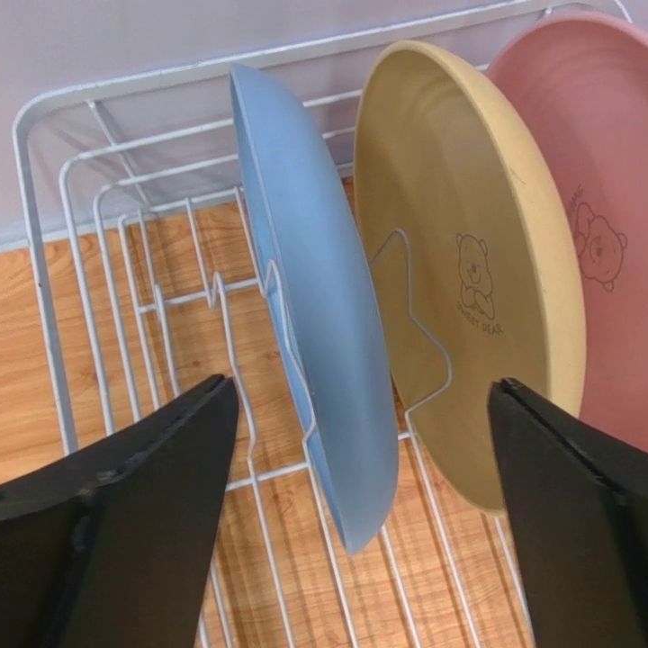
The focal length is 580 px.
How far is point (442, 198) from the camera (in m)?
0.251
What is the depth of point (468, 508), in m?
0.334
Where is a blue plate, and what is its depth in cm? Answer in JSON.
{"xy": [328, 337], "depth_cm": 15.8}
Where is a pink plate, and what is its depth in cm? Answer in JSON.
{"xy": [644, 243], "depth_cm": 22.9}
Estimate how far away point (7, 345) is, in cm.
33.3
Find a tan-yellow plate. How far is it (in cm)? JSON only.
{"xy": [469, 271], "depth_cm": 24.6}
